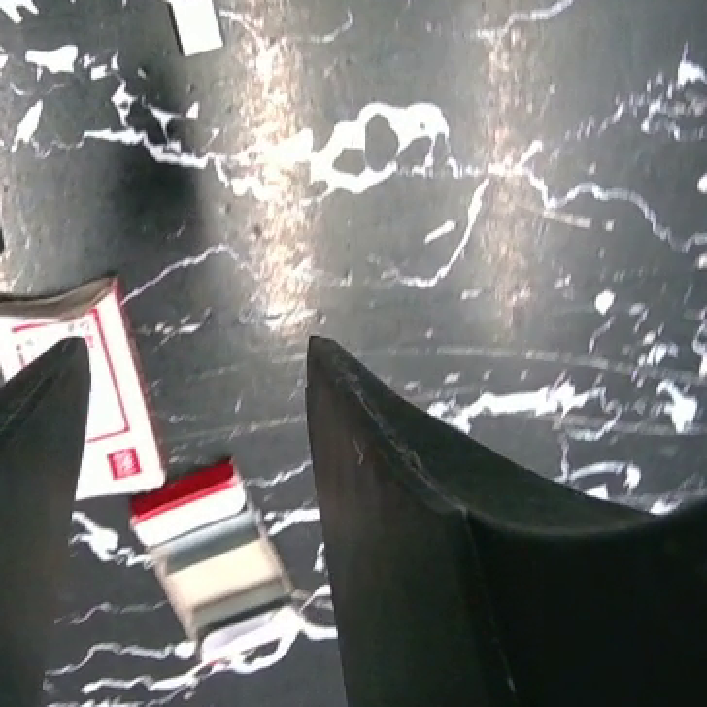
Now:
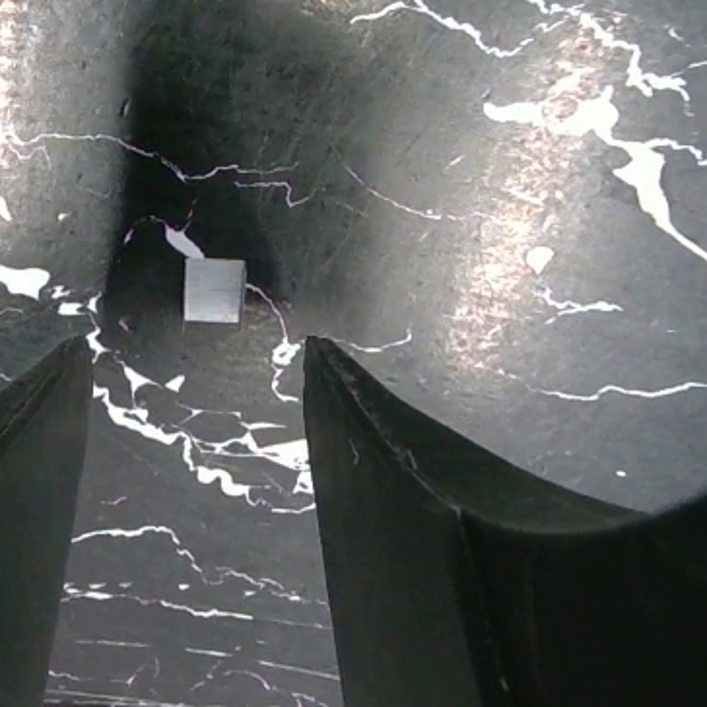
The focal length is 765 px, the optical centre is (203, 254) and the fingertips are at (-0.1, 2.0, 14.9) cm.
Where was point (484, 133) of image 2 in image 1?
out of view
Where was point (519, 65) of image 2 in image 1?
out of view
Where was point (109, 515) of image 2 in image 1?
[177, 247]
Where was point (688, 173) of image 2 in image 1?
out of view
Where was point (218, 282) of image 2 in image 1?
[199, 17]
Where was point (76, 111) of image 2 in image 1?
out of view
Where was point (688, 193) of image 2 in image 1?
out of view
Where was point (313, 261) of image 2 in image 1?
out of view
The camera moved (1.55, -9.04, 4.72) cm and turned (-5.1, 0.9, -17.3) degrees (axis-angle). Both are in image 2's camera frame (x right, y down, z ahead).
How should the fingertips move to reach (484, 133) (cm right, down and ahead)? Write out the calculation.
Match in image 1: out of view, so can't triangulate
Depth by eye ≈ 15.1 cm
Right of the camera = (x - centre x) × depth / focal length = (484 - 203) × 15.1 / 765 = 5.5 cm
Down from the camera = (y - centre y) × depth / focal length = (133 - 254) × 15.1 / 765 = -2.4 cm
From the fingertips = (right, down, depth) - fingertips = (5.5, -2.4, 15.1) - (-0.1, 2.0, 14.9) = (5.6, -4.4, 0.2) cm
Would closing now pinch that exact spot? no
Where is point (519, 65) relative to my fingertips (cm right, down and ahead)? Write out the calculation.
Match in image 1: out of view, so can't triangulate
Depth by eye ≈ 14.6 cm
Right of the camera = (x - centre x) × depth / focal length = (519 - 203) × 14.6 / 765 = 6.0 cm
Down from the camera = (y - centre y) × depth / focal length = (65 - 254) × 14.6 / 765 = -3.6 cm
From the fingertips = (right, down, depth) - fingertips = (6.0, -3.6, 14.6) - (-0.1, 2.0, 14.9) = (6.1, -5.6, -0.3) cm
Would closing now pinch that exact spot? no
